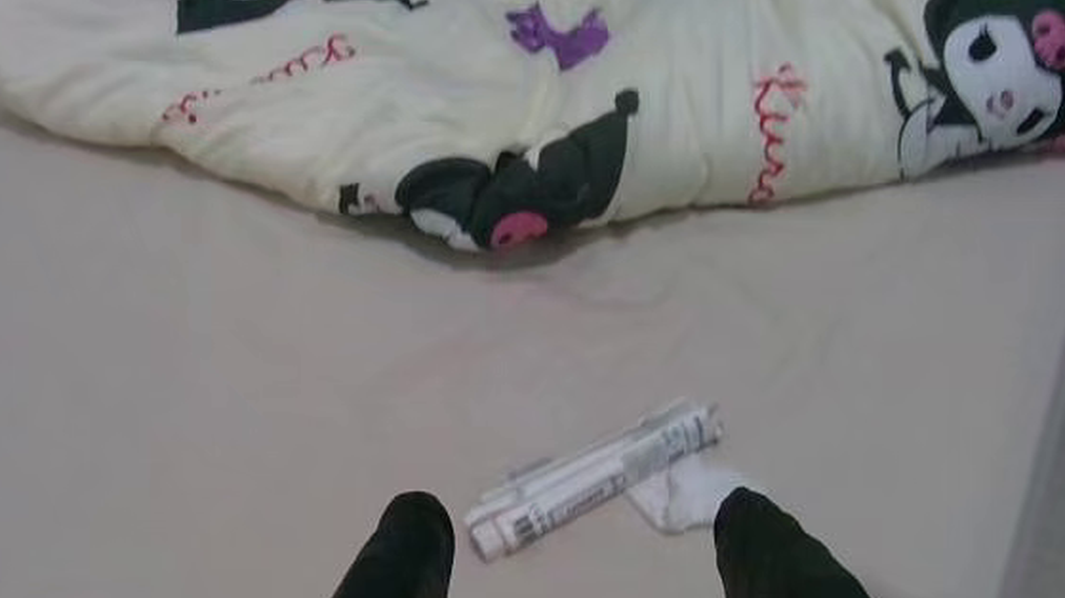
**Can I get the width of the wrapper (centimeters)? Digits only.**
2.9

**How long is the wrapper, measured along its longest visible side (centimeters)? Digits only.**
14.2

